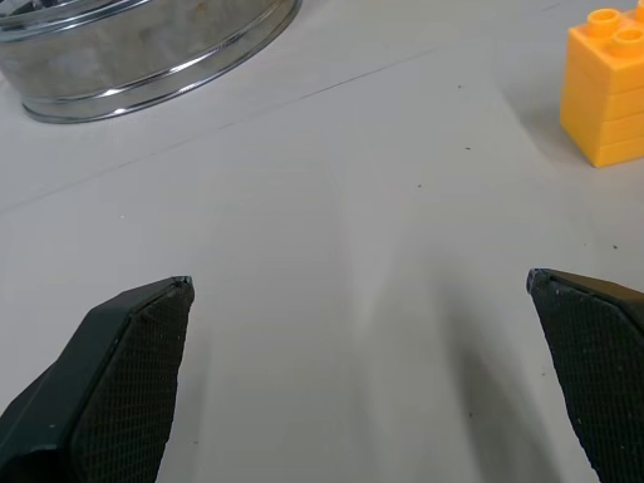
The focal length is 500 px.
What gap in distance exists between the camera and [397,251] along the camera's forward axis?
168mm

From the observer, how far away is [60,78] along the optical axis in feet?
0.96

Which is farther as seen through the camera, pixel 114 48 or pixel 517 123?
pixel 114 48

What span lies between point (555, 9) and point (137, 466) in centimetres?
29.7

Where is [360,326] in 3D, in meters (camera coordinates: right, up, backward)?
(0.012, -0.026, -0.149)

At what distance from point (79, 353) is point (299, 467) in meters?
0.07

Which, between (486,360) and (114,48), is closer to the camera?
(486,360)

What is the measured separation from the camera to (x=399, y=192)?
0.19 m

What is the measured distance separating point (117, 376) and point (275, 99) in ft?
0.75

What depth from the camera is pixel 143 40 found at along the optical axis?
0.28 metres

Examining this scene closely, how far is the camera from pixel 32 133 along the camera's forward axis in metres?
0.32

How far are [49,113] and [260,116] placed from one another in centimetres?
15.2

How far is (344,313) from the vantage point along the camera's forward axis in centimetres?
15.5

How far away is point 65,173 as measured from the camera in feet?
0.88

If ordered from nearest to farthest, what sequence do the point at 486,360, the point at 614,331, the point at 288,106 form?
the point at 614,331
the point at 486,360
the point at 288,106

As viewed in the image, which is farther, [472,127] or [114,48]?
[114,48]

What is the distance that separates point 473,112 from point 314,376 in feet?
0.45

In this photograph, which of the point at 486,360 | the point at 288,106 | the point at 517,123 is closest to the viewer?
the point at 486,360

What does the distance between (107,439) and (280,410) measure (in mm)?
77

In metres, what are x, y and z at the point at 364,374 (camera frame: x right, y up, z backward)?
(0.012, -0.037, -0.137)

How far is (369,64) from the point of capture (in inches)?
10.85

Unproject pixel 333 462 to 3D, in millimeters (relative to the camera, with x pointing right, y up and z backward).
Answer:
(3, -55, -121)

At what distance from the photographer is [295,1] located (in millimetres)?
350
